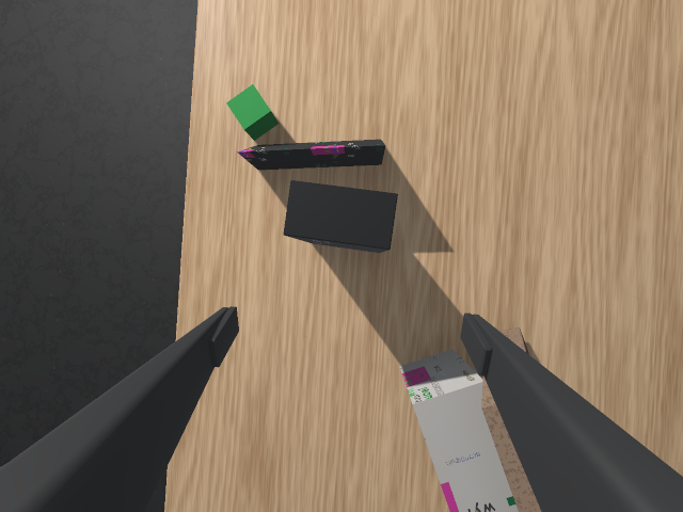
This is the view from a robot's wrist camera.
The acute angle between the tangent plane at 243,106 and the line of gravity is 90°.
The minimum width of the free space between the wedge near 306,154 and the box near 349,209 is 4.9 cm.
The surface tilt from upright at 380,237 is 90°.
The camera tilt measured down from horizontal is 87°.
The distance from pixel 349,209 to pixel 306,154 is 13.1 cm.
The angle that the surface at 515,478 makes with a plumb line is 69°.
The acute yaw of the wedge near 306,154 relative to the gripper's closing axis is 3°.
